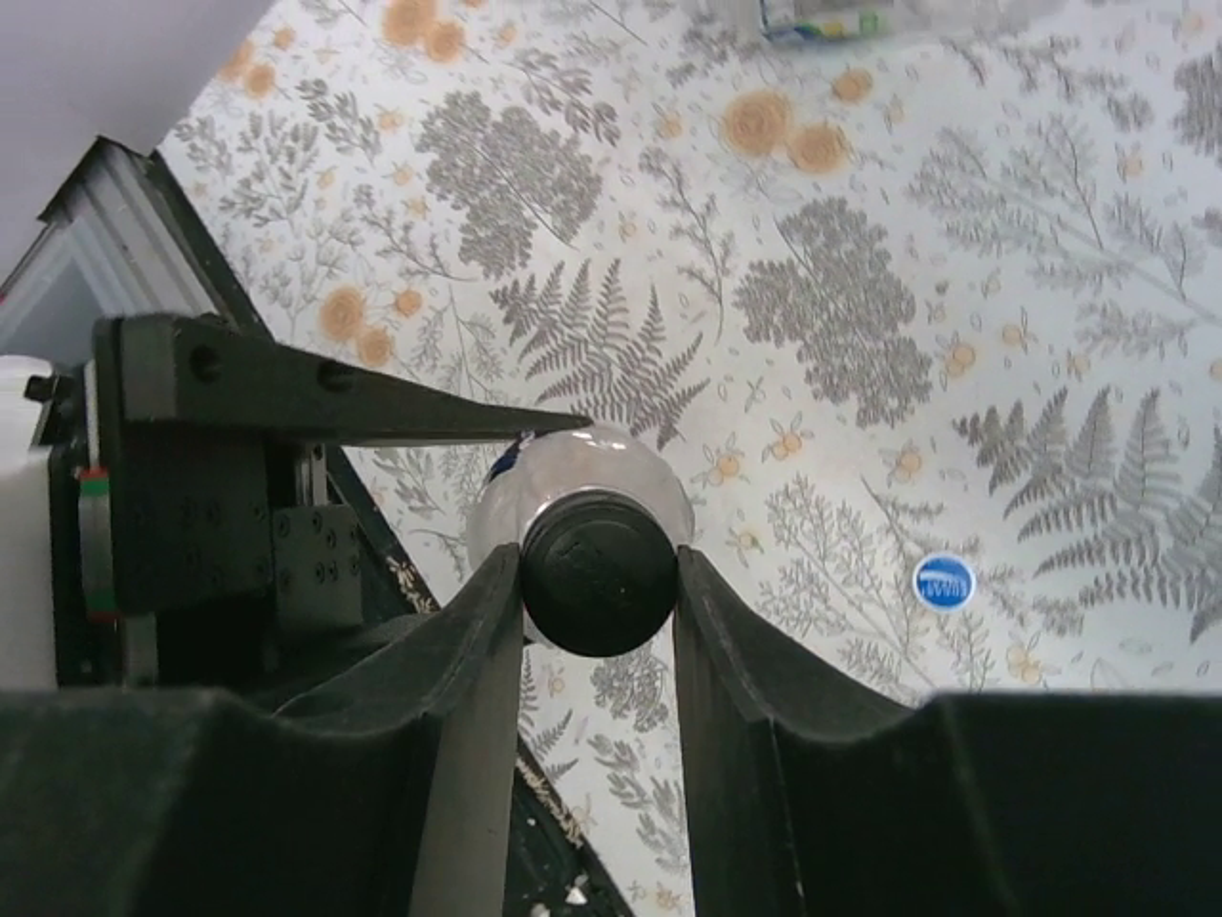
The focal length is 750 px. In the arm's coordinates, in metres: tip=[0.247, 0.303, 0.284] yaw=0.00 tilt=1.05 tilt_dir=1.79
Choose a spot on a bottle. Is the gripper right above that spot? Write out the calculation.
Bottle: at (596, 507)
Spot straight below the gripper: (604, 563)
Offset right in the picture ≈ 0.003 m
Offset up in the picture ≈ 0.011 m
Picture right, in the arm's axes = (cos(yaw), sin(yaw)) = (cos(0.00), sin(0.00)) = (1.000, 0.000)
Picture up, in the arm's axes = (-sin(yaw), cos(yaw)) = (0.000, 1.000)
Move = offset right × picture right + offset up × picture up = 0.003 × (1.000, 0.000) + 0.011 × (0.000, 1.000) = (0.003, 0.011) m
Goal = tip + move = (0.247, 0.303) + (0.003, 0.011) = (0.250, 0.314) m
Distance to move = √(0.003² + 0.011²) = 0.011 m
Lined up (within 0.02 m)? 0.011 < 0.02, so yes
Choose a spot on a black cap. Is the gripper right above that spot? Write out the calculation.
Black cap: at (600, 568)
Spot straight below the gripper: (604, 563)
Offset right in the picture ≈ 0.004 m
Offset up in the picture ≈ -0.001 m
Picture right, in the arm's axes = (cos(yaw), sin(yaw)) = (cos(0.00), sin(0.00)) = (1.000, 0.000)
Picture up, in the arm's axes = (-sin(yaw), cos(yaw)) = (0.000, 1.000)
Move = offset right × picture right + offset up × picture up = 0.004 × (1.000, 0.000) + (-0.001) × (0.000, 1.000) = (0.004, -0.001) m
Goal = tip + move = (0.247, 0.303) + (0.004, -0.001) = (0.251, 0.302) m
Distance to move = √(0.004² + (-0.001)²) = 0.004 m
Lined up (within 0.02 m)? 0.004 < 0.02, so yes
